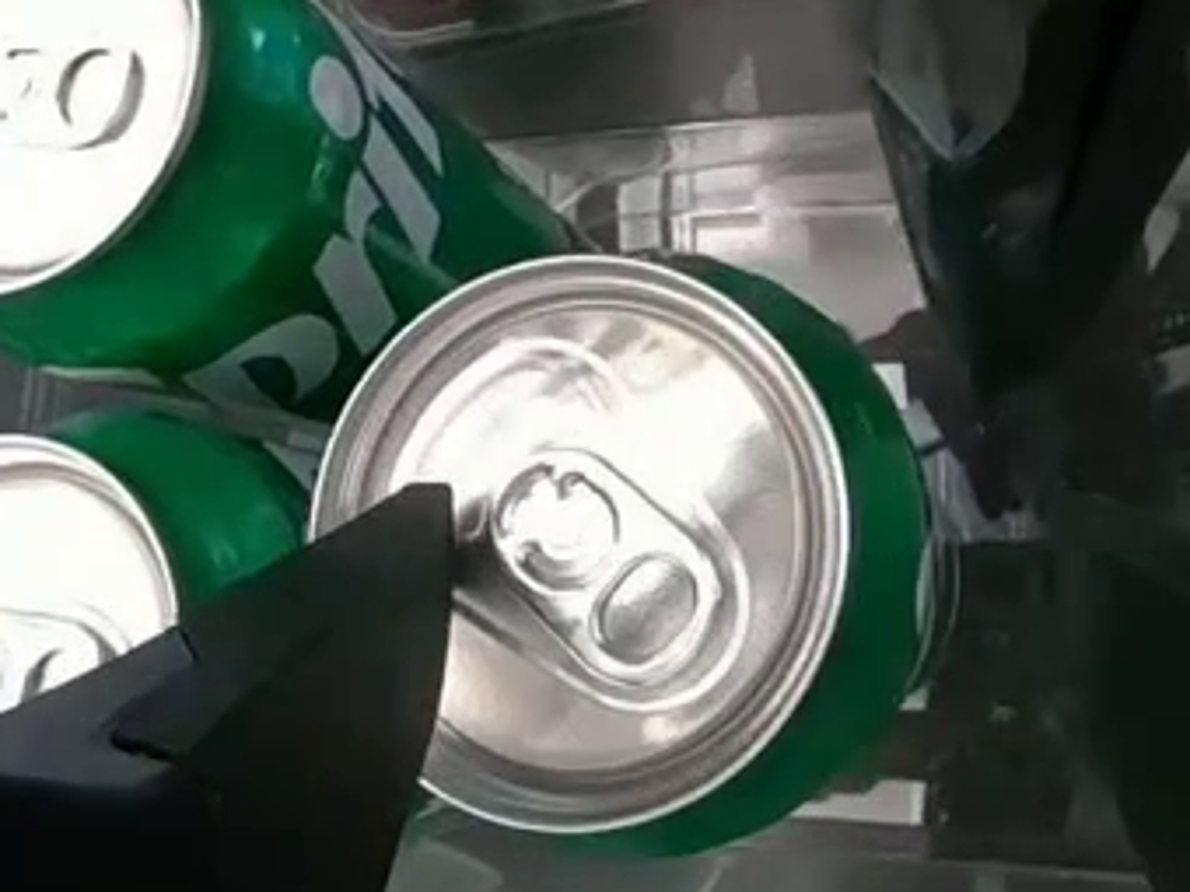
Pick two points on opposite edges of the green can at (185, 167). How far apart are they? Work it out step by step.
Physical size ≈ 6.0 cm
Edges: (19, 355), (323, 12)
Apparent size = √((323 − 19)² + (355 − 12)²) = 458 px
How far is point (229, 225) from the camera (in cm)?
14.1
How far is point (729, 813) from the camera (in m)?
0.104
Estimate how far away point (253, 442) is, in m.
0.146
